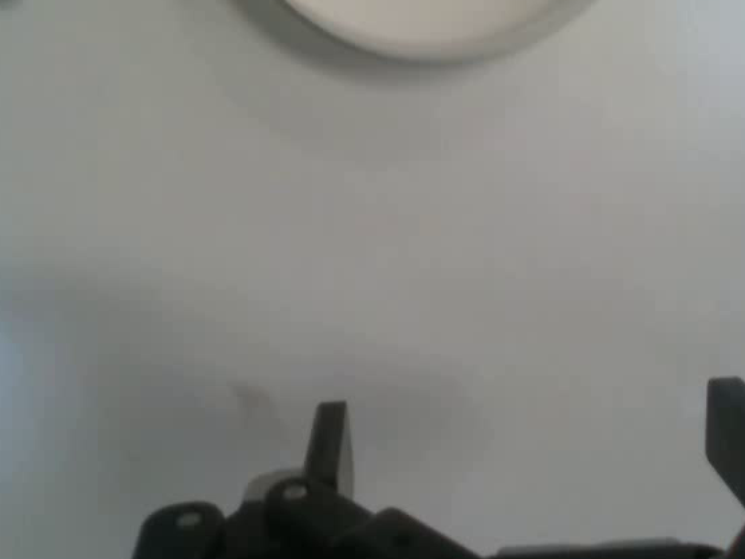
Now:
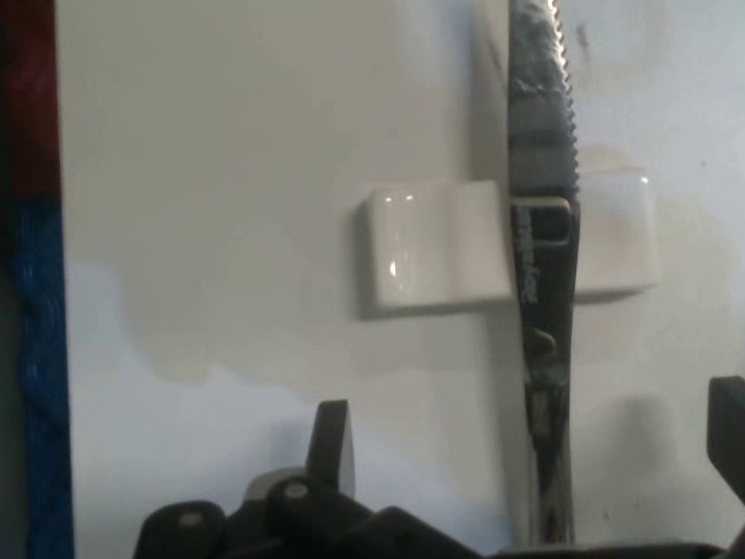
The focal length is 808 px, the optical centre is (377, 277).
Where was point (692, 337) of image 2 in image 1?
out of view
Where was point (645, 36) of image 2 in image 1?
out of view
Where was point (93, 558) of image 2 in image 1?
out of view
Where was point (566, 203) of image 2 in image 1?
out of view
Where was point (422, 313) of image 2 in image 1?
out of view
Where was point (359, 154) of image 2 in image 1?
out of view
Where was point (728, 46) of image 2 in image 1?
out of view
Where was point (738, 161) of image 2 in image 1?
out of view
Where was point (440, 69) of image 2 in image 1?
out of view
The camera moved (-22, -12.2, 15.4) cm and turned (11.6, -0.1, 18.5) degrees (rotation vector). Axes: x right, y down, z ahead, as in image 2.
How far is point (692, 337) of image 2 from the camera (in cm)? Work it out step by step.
Same point in image 1: out of view, so can't triangulate
Depth by eye ≈ 21.9 cm
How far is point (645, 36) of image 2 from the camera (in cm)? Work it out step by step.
Same point in image 1: out of view, so can't triangulate
Depth by eye ≈ 22.3 cm
